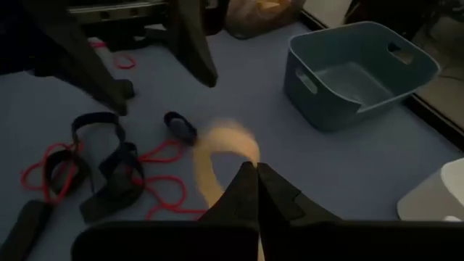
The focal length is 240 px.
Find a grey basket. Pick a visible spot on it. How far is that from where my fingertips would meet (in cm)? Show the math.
Where the fingertips would meet: at (257, 172), depth ~ 10.9 cm
Grey basket: at (358, 67), depth ~ 43.9 cm
Ahead = object depth - fingertip depth = 43.9 - 10.9 = 33.0 cm
Right of the fingertips ~ 22.1 cm
Down from the fingertips ~ -13.9 cm
Straight-line distance = sqrt(ahead**2 + right**2 + down**2) = sqrt(33.0**2 + 22.1**2 + (-13.9)**2) = 42.1 cm
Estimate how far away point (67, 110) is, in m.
0.322
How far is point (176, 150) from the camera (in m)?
0.302
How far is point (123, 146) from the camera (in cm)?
26.2
